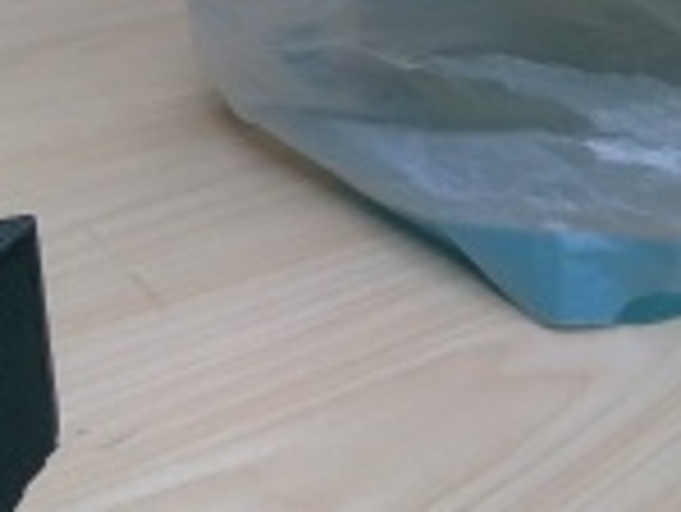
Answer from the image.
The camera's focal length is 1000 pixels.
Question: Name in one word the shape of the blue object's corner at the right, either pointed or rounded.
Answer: rounded

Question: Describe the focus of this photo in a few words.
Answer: soft and blurry

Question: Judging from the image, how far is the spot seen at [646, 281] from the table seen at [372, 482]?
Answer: 10.0 centimetres.

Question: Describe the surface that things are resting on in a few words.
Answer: light wood-grain surface

